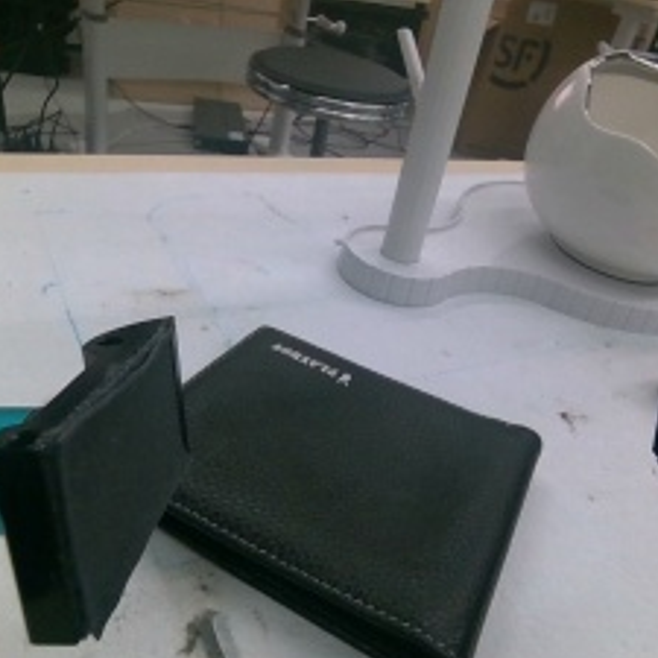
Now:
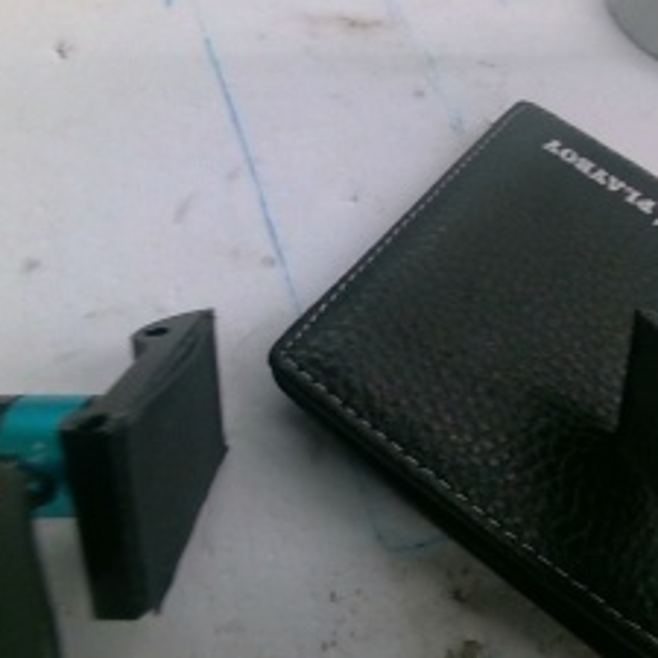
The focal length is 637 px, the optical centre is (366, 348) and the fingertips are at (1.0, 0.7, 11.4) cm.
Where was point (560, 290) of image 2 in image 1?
[272, 420]
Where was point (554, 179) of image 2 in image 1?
[276, 364]
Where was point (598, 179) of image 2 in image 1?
[303, 362]
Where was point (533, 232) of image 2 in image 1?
[258, 392]
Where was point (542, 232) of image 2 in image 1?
[264, 392]
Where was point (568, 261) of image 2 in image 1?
[283, 404]
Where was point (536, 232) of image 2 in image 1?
[260, 392]
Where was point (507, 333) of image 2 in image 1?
[247, 442]
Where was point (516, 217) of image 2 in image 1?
[248, 386]
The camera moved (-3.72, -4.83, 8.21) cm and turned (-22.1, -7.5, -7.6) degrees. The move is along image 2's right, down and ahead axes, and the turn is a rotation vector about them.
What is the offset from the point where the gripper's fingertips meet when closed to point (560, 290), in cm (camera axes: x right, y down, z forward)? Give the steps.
Match in image 1: (272, 420)
Lens distortion: small
Without the rotation = (272, 420) rotated by (22.1, 7.5, 7.6) degrees = (363, 163)
Shift in x = 363 - 560 = -197 px
Pixels from centre = 363 - 366 = -3 px
Depth = (focal length × move right - pixels from centre × move ahead) / shift = (637 × (-3.72) - (-3) × 8.21) / (-197) = (-2369.64 - (-24.63)) / (-197) = -2345.01 / (-197) = 11.9 cm
Right of the camera = (x - centre x) × depth / focal length = (560 - 366) × 11.9 / 637 = 3.6 cm
Down from the camera = (y - centre y) × depth / focal length = (290 - 348) × 11.9 / 637 = -1.1 cm
Offset = (right, down, depth) - fingertips = (3.6, -1.1, 11.9) - (1.0, 0.7, 11.4) = (2.6, -1.8, 0.5) cm
Would closing now pinch that exact spot? maybe
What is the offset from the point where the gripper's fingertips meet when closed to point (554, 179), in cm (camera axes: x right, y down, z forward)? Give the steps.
Match in image 1: (276, 364)
Lens distortion: small
Without the rotation = (276, 364) rotated by (22.1, 7.5, 7.6) degrees = (373, 102)
Shift in x = 373 - 554 = -181 px
Pixels from centre = 373 - 366 = 7 px
Depth = (focal length × move right - pixels from centre × move ahead) / shift = (637 × (-3.72) - 7 × 8.21) / (-181) = (-2369.64 - 57.47) / (-181) = -2427.11 / (-181) = 13.4 cm
Right of the camera = (x - centre x) × depth / focal length = (554 - 366) × 13.4 / 637 = 4.0 cm
Down from the camera = (y - centre y) × depth / focal length = (179 - 348) × 13.4 / 637 = -3.6 cm
Offset = (right, down, depth) - fingertips = (4.0, -3.6, 13.4) - (1.0, 0.7, 11.4) = (3.0, -4.3, 2.0) cm
Would closing now pinch that exact spot? no
